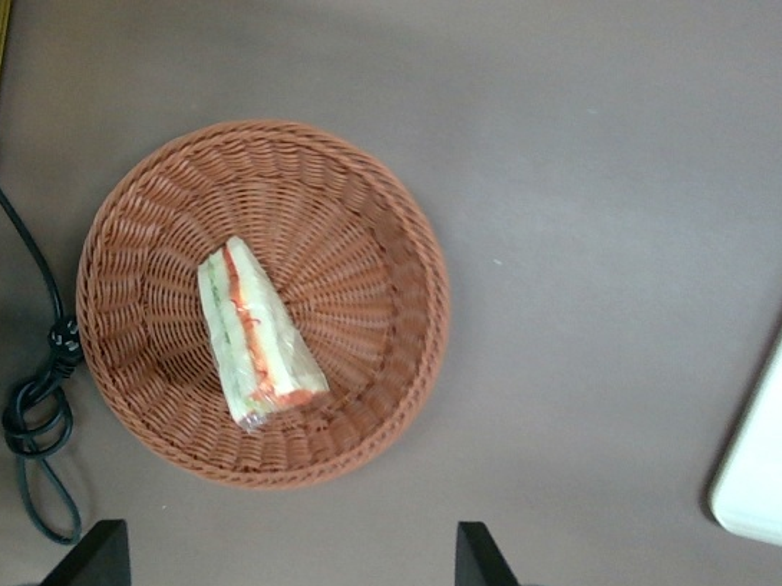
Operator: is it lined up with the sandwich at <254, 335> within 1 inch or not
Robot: No.
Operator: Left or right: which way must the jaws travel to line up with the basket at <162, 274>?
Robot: left
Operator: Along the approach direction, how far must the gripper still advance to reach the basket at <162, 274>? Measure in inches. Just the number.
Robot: 12.8
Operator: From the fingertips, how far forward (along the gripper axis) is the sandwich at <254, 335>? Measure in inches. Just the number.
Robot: 9.5
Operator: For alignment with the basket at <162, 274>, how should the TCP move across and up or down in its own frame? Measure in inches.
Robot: 5.3 to the left, 2.6 up
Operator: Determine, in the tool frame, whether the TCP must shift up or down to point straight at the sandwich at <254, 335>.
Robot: up
